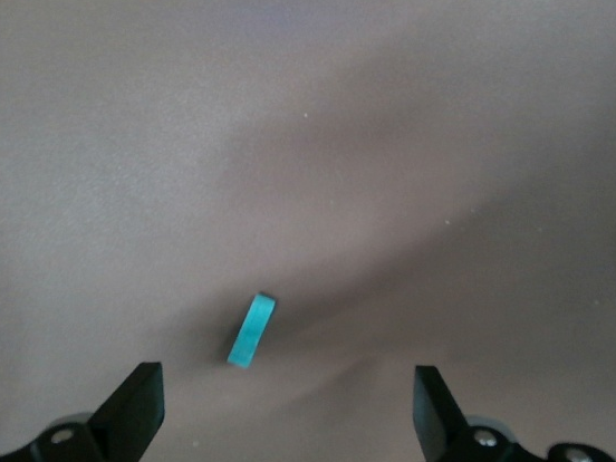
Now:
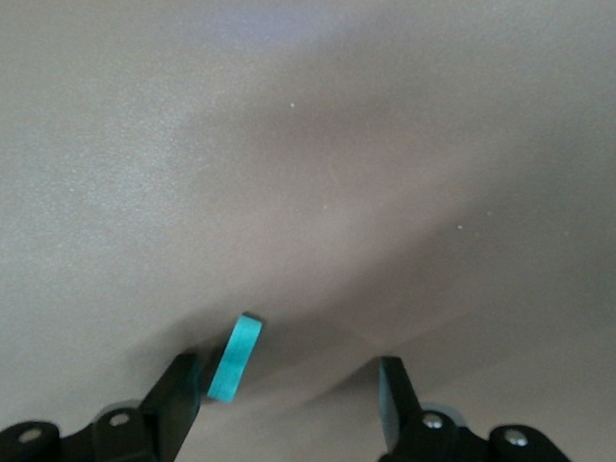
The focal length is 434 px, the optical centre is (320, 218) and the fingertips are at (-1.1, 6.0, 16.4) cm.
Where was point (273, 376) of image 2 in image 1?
[285, 347]
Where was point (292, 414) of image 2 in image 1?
[301, 380]
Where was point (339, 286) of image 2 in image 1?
[343, 270]
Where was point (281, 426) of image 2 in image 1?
[293, 388]
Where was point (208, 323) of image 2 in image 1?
[229, 299]
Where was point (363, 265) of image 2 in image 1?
[364, 252]
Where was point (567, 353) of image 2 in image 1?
[542, 335]
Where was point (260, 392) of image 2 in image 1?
[273, 360]
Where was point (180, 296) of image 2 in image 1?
[205, 276]
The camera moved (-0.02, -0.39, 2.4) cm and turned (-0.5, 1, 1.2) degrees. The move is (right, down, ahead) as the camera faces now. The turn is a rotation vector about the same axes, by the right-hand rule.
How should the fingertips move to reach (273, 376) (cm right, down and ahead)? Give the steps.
Same point in image 1: (285, 347)
Lens distortion: small
Without the rotation = (285, 347) rotated by (0.5, -1, -1.2) degrees = (280, 344)
Shift in y = 344 - 376 = -32 px
Pixels from centre = 344 - 218 = 126 px
Depth = (focal length · move down - pixels from centre · move ahead) / shift = (434 · (-0.39) - 126 · 2.4) / (-32) = (-169.26 - 302.4) / (-32) = -471.66 / (-32) = 14.7 cm
Right of the camera = (x - centre x) · depth / focal length = (273 - 320) · 14.7 / 434 = -1.6 cm
Down from the camera = (y - centre y) · depth / focal length = (376 - 218) · 14.7 / 434 = 5.4 cm
From the fingertips = (right, down, depth) - fingertips = (-1.6, 5.4, 14.7) - (-1.1, 6.0, 16.4) = (-0.5, -0.6, -1.7) cm
Between the fingers? yes
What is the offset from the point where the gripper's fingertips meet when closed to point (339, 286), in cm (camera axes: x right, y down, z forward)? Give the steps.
Same point in image 1: (343, 270)
Lens distortion: small
Without the rotation = (343, 270) rotated by (0.5, -1, -1.2) degrees = (336, 266)
Shift in y = 266 - 286 = -20 px
Pixels from centre = 266 - 218 = 48 px
Depth = (focal length · move down - pixels from centre · move ahead) / shift = (434 · (-0.39) - 48 · 2.4) / (-20) = (-169.26 - 115.2) / (-20) = -284.46 / (-20) = 14.2 cm
Right of the camera = (x - centre x) · depth / focal length = (339 - 320) · 14.2 / 434 = 0.6 cm
Down from the camera = (y - centre y) · depth / focal length = (286 - 218) · 14.2 / 434 = 2.2 cm
From the fingertips = (right, down, depth) - fingertips = (0.6, 2.2, 14.2) - (-1.1, 6.0, 16.4) = (1.7, -3.8, -2.2) cm
Between the fingers? no
